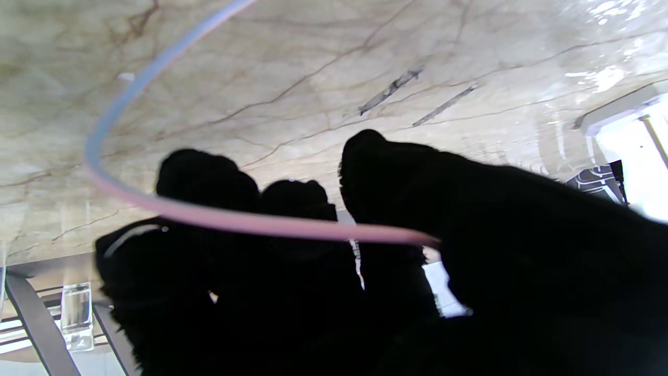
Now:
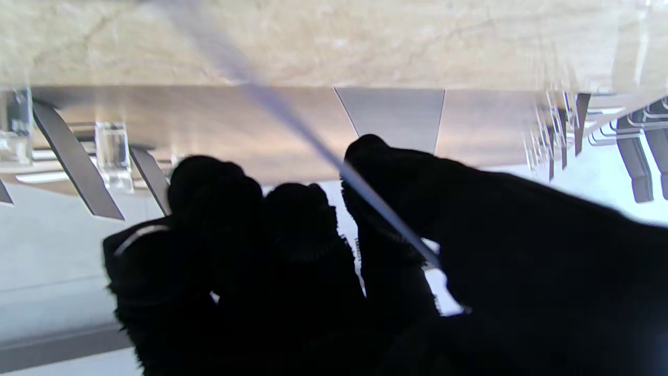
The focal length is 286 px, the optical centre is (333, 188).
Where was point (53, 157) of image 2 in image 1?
[19, 326]
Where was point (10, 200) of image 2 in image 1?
out of view
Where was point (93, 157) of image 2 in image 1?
[57, 320]
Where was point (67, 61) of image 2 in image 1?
[37, 250]
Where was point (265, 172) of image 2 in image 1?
hidden
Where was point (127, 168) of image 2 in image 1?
[89, 325]
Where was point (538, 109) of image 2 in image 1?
hidden
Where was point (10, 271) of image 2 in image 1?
out of view
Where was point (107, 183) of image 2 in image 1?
[69, 344]
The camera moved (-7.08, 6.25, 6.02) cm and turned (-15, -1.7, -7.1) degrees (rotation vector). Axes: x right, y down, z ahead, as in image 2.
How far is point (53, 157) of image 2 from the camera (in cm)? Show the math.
In image 1: (19, 326)
Lens distortion: too large to triangulate
Estimated depth ≈ 32.8 cm
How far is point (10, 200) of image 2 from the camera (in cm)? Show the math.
In image 1: out of view, so can't triangulate
Estimated depth ≈ 31.3 cm
